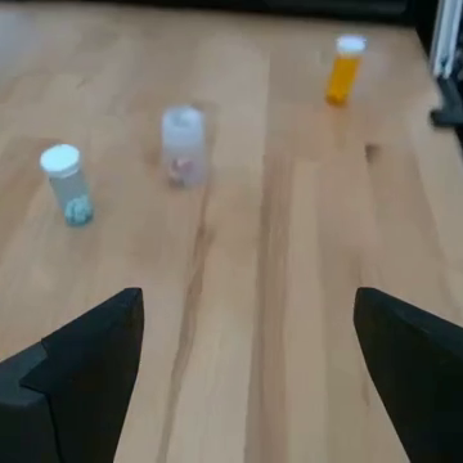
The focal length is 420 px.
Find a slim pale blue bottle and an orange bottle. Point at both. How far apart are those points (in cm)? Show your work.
Slim pale blue bottle: at (61, 162), depth ≈ 28.0 cm
Orange bottle: at (350, 43), depth ≈ 38.9 cm
Difference across the image ≈ 26.7 cm
Depth difference = 38.9 − 28.0 = 10.9 cm
Distance = √(difference across the image² + depth difference²) = √(26.7² + 10.9²) = 28.8 cm
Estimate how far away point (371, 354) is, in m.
0.095
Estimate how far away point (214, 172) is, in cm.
36.4
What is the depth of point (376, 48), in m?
0.503
